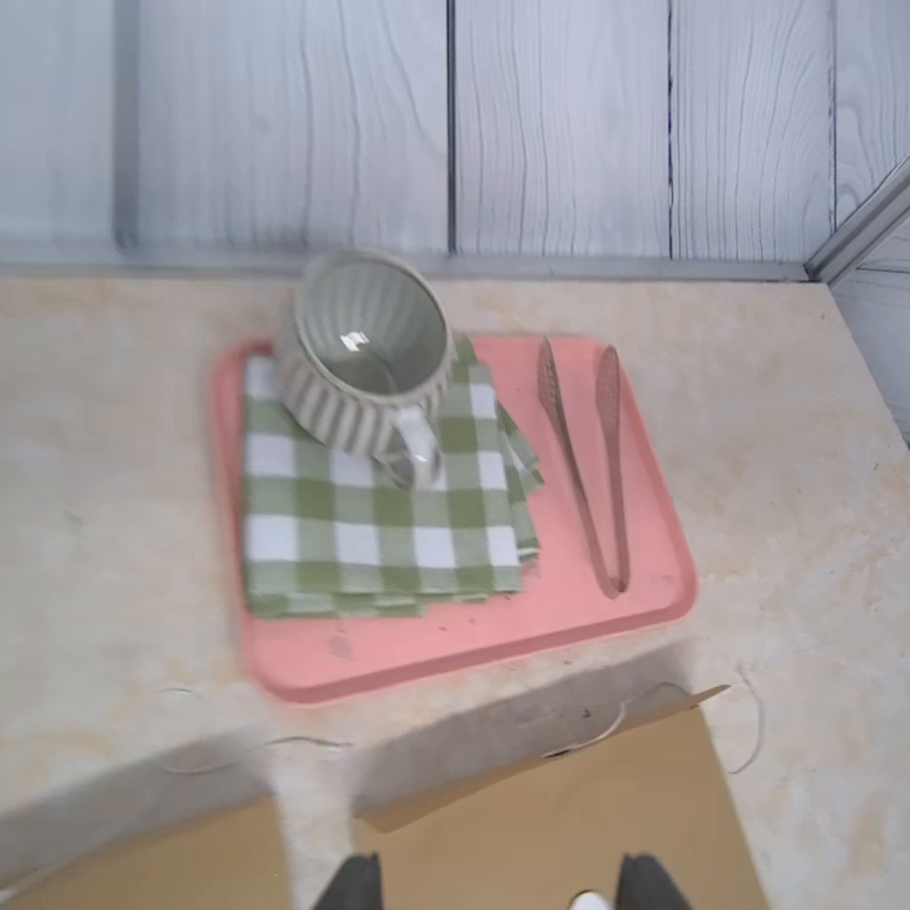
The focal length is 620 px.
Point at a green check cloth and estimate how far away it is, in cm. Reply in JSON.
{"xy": [359, 547], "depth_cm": 35.6}
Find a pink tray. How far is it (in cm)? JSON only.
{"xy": [315, 658], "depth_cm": 33.8}
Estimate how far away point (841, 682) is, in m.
0.471
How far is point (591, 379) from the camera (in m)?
0.486
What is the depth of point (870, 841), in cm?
42.9
